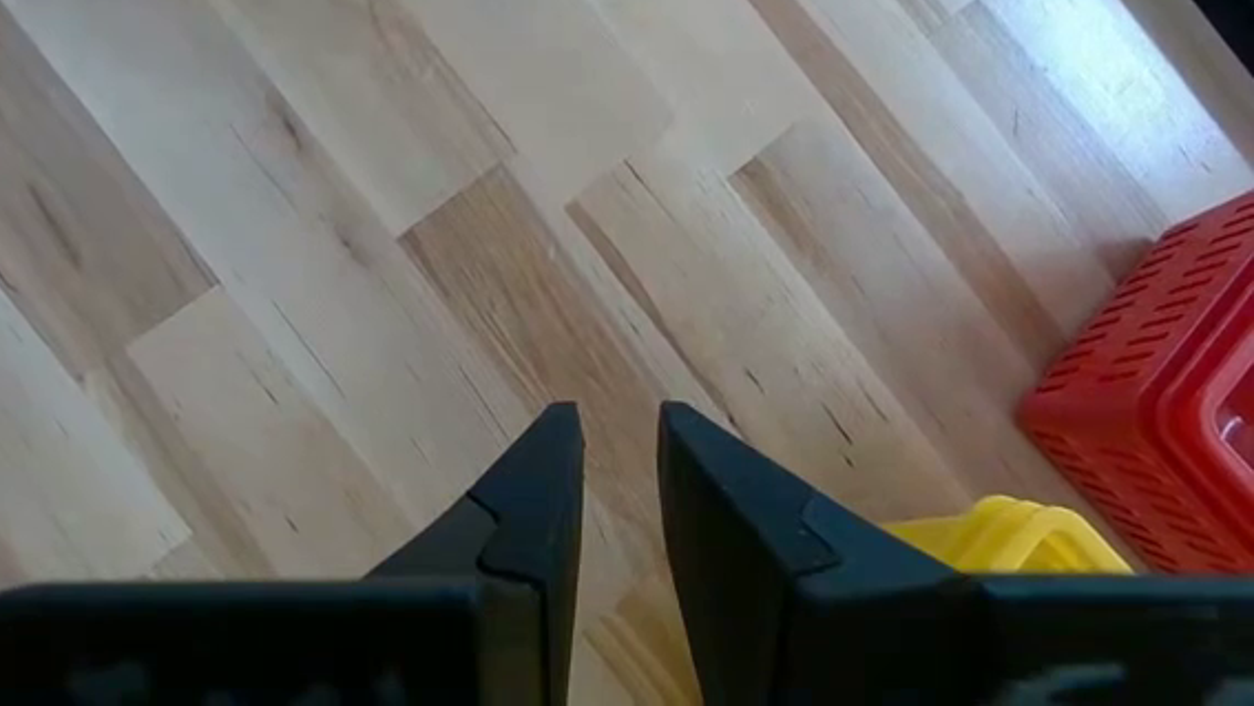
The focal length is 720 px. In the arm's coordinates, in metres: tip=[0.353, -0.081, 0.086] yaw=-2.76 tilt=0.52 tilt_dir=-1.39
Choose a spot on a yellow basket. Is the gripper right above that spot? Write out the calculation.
Yellow basket: pixel (1016, 536)
Where the gripper would land: (558, 425)
Error right in the image ≈ 0.084 m
Error up in the image ≈ -0.021 m
Image right, in the arm's axes = (cos(yaw), sin(yaw)) = (cos(-2.76), sin(-2.76)) = (-0.928, -0.372)
Image up, in the arm's axes = (-sin(yaw), cos(yaw)) = (0.372, -0.928)
Move = error right * image right + error up * image up = 0.084 * (-0.928, -0.372) + (-0.021) * (0.372, -0.928) = (-0.086, -0.012) m
Target = tip + move = (0.353, -0.081) + (-0.086, -0.012) = (0.267, -0.093) m
Distance to move = sqrt((-0.086)^2 + (-0.012)^2) = 0.087 m
Lined up (within 0.02 m)? 0.087 >= 0.02, so no
